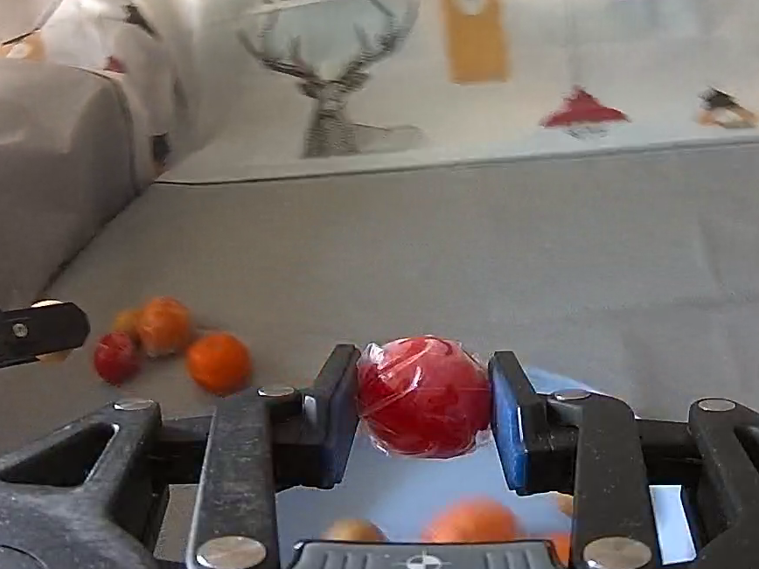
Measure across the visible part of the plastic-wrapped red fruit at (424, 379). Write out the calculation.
Actual span ≈ 2.5 cm
Endpoints: (424, 336), (424, 456)
Span in pixels = 456 − 336 = 120 px
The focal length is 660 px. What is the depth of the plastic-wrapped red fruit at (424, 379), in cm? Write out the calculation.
Distance = focal length × actual span / span in pixels = 660 × 2.5 / 120 = 13.8 cm
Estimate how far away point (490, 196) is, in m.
0.527
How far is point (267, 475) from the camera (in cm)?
7.5
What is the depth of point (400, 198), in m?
0.548
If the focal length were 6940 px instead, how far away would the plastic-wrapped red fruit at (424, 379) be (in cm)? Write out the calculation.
Distance = focal length × actual span / span in pixels = 6940 × 2.5 / 120 = 144.6 cm
